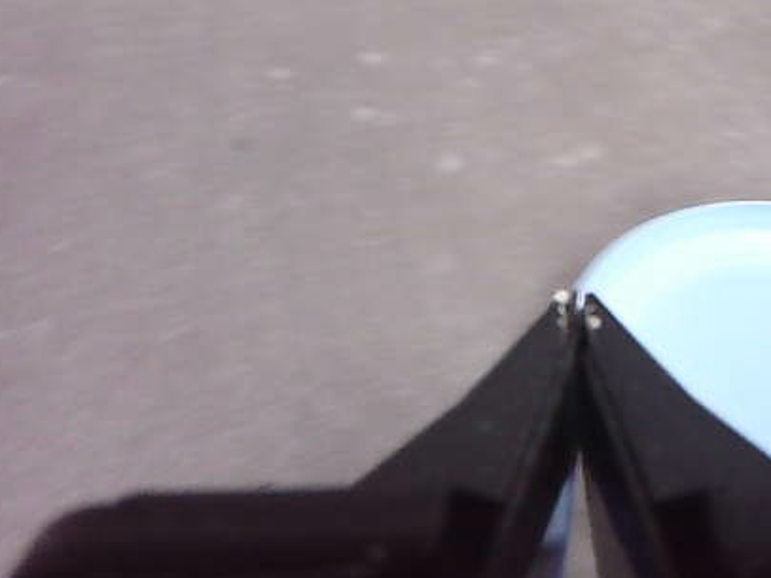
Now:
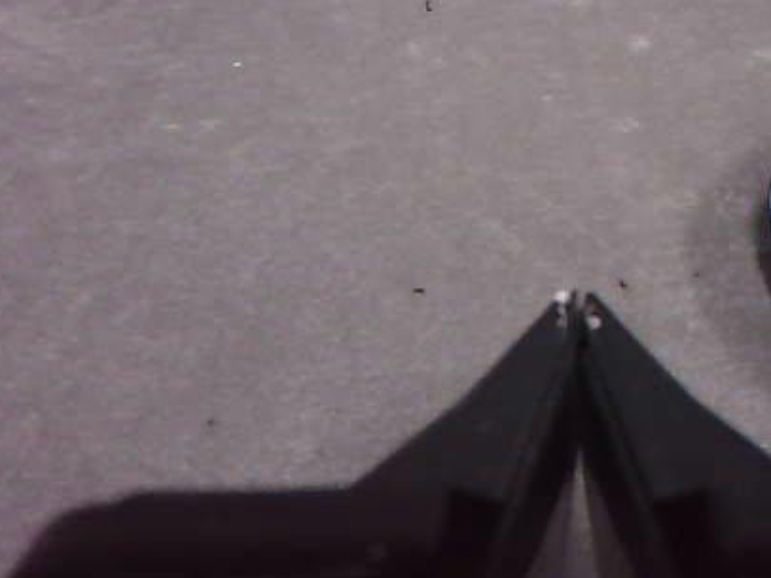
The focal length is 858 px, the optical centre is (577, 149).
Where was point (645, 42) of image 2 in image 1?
[454, 162]
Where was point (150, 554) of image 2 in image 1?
on the gripper
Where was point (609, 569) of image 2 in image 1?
on the gripper
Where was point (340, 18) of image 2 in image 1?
[151, 172]
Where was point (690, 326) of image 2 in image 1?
hidden
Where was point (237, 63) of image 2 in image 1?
[51, 247]
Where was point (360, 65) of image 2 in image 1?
[179, 230]
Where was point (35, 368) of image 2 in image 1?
out of view
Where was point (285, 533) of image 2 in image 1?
on the gripper
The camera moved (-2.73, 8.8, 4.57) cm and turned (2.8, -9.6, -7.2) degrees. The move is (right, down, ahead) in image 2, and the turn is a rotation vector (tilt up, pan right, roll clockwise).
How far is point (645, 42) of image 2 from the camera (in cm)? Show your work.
In image 1: (454, 162)
Lens distortion: small
With the camera's turn undone = (454, 162) rotated by (-2.8, 9.6, 7.2) degrees = (595, 197)
Shift in y = 197 − 42 = 155 px
Pixels from centre = 197 − 149 = 48 px
Depth = (focal length × move down − pixels from centre × move ahead) ÷ shift = (858 × 8.8 − 48 × 4.57) ÷ 155 = (7550.4 − 219.36) ÷ 155 = 7331.04 ÷ 155 = 47.3 cm
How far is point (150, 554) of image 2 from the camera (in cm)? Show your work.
In image 1: it moves with the camera, so can't triangulate
Depth by eye ≈ 5.2 cm
